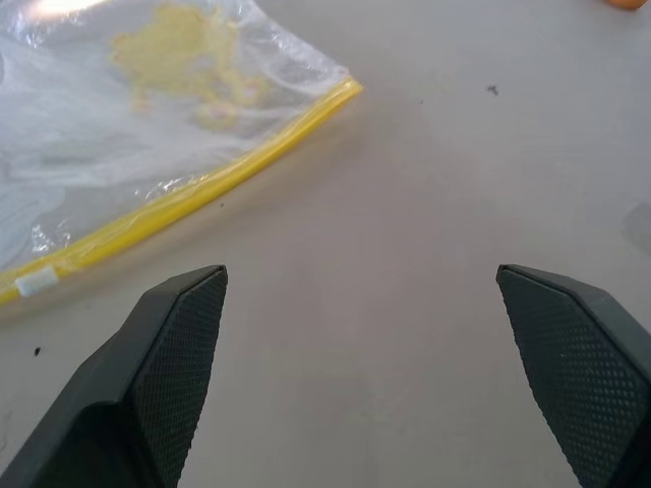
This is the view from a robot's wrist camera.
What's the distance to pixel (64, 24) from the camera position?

Looks like 24.2 centimetres.

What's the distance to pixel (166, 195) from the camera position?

Looks like 17.0 centimetres.

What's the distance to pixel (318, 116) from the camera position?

Looks like 20.8 centimetres.

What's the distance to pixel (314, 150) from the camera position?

Looks like 20.5 centimetres.

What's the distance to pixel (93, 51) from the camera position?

Looks like 23.1 centimetres.

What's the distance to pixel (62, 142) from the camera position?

Looks like 19.0 centimetres.

